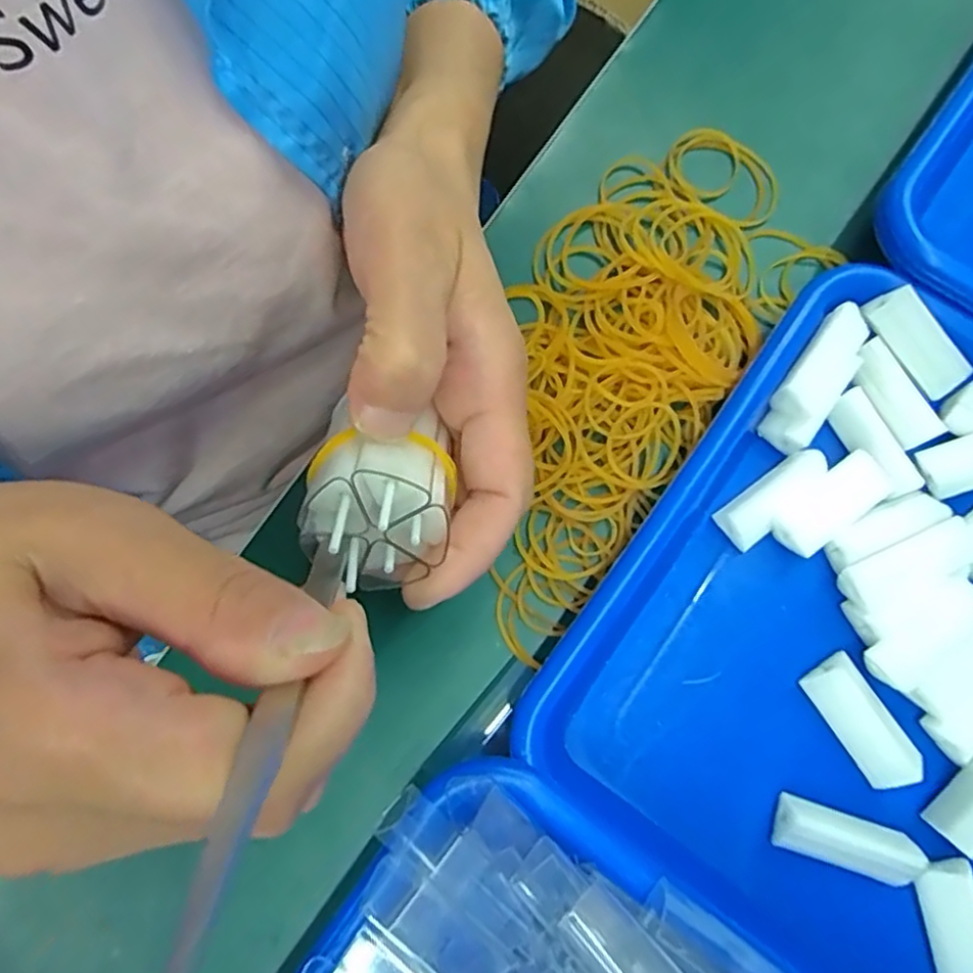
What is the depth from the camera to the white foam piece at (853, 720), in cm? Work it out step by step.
Edge pixels: (820, 663), (909, 786)
True size across the view ≈ 5.5 cm
Size in pixels = sqrt((909 - 820)^2 + (786 - 663)^2) = 152 px
Focal length ≈ 660 px
Distance from the camera = focal length * true size / size in pixels = 660 * 5.5 / 152 = 23.9 cm
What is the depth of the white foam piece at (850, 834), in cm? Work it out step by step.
Edge pixels: (774, 814), (928, 866)
True size across the view ≈ 5.7 cm
Size in pixels = sqrt((928 - 774)^2 + (866 - 814)^2) = 163 px
Distance from the camera = focal length * true size / size in pixels = 660 * 5.7 / 163 = 23.1 cm
